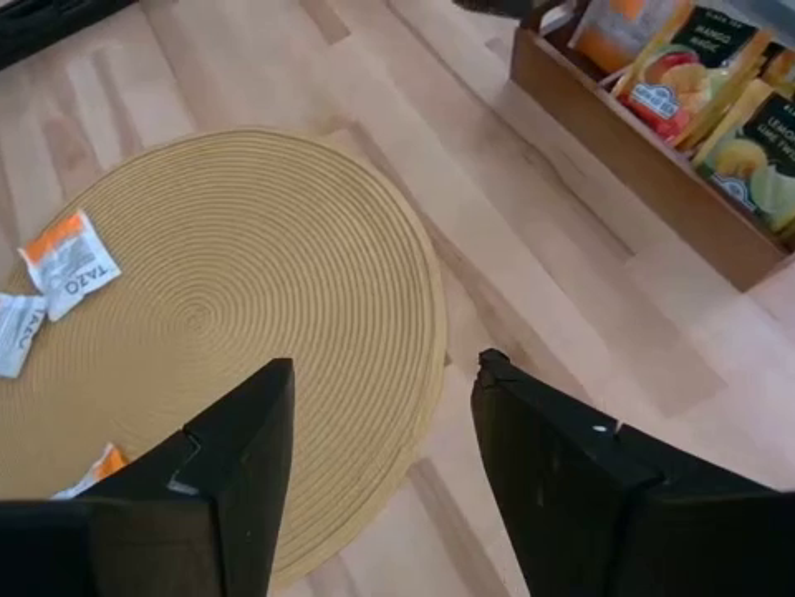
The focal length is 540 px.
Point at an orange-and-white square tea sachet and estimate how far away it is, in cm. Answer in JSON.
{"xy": [73, 267], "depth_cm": 43.5}
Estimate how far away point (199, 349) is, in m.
0.388
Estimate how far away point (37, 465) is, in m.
0.371
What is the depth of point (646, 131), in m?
0.348
